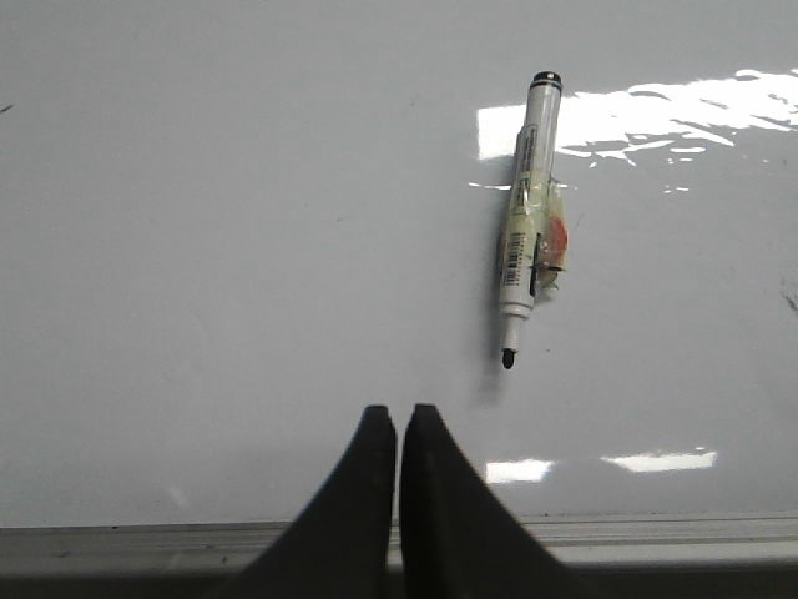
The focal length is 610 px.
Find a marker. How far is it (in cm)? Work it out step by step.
Pixel: (525, 227)
Edge pixels: (504, 365), (549, 72)
Span in the image = √((549 - 504)² + (365 - 72)²) = 296 px
Actual span ≈ 13.4 cm
Distance = focal length × actual span / span in the image = 610 × 13.4 / 296 = 27.6 cm
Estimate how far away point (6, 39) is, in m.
0.328
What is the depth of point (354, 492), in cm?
8.2
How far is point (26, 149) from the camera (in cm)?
30.6
